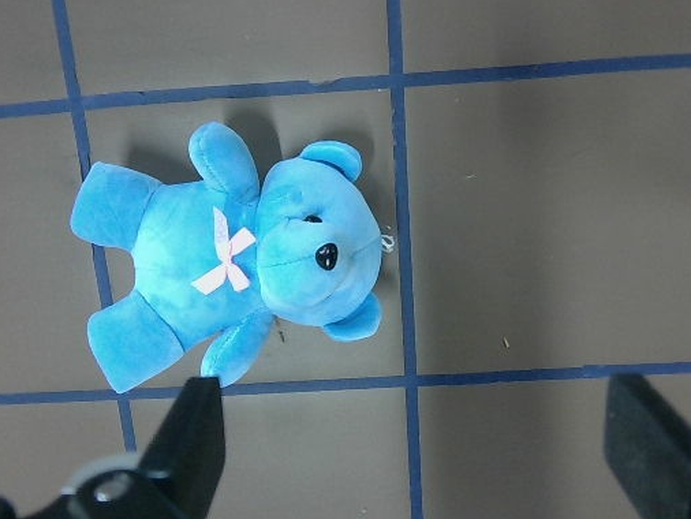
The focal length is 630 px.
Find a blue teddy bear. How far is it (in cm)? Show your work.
Pixel: (230, 256)
Edge pixels: (210, 123), (247, 369)
Size in the image = sqrt((247 - 210)^2 + (369 - 123)^2) = 249 px
Physical size: about 16.7 cm
Depth = focal length * physical size / size in the image = 630 * 16.7 / 249 = 42.3 cm
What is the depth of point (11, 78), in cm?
46.7
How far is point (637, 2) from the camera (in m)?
0.446
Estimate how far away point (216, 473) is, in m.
0.134
